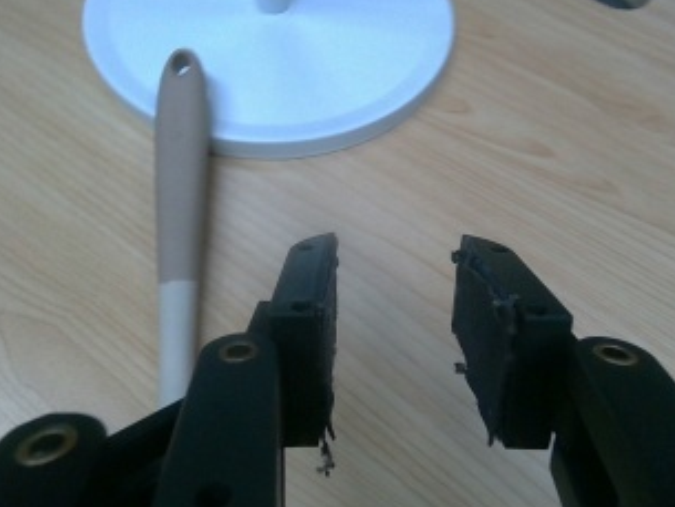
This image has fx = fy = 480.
[request] What's the z-distance of the surface at <642, 182> from the camera in millimetres?
[reply] 245 millimetres.
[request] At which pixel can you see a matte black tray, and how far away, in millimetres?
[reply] I can't answer that: there isn't a matte black tray in the photo.
[request] Which is closest to the camera between the surface at <408, 43> and the surface at <43, 395>?
[reply] The surface at <43, 395>.
